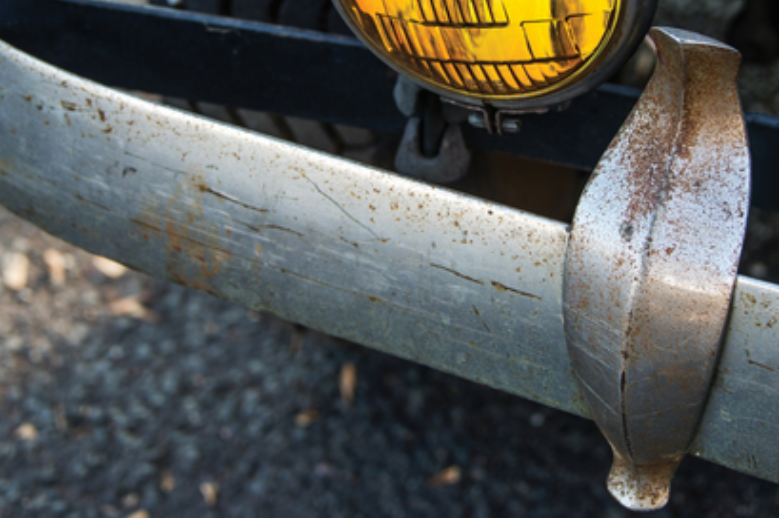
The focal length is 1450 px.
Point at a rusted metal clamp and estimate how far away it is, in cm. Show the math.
Pixel: (658, 261)
Endpoints: (623, 501), (692, 37)
Apparent size = √((692 - 623)² + (501 - 37)²) = 469 px
True size ≈ 20.1 cm
Depth = focal length × true size / apparent size = 1450 × 20.1 / 469 = 62.1 cm
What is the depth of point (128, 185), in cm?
70.9
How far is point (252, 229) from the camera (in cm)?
69.1
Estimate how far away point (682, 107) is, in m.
0.633
